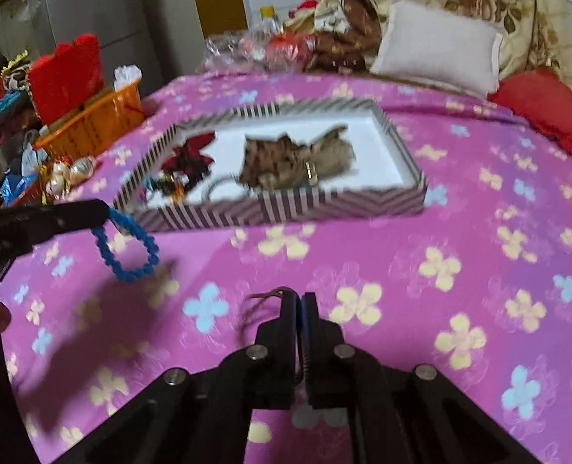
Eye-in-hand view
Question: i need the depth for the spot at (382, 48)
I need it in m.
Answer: 0.657

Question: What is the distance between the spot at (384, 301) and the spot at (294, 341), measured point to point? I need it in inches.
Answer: 4.4

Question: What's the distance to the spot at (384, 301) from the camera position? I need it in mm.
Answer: 177

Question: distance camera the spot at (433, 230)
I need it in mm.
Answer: 212

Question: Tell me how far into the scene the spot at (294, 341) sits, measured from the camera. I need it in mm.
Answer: 87

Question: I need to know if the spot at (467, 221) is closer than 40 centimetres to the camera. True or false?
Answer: True.

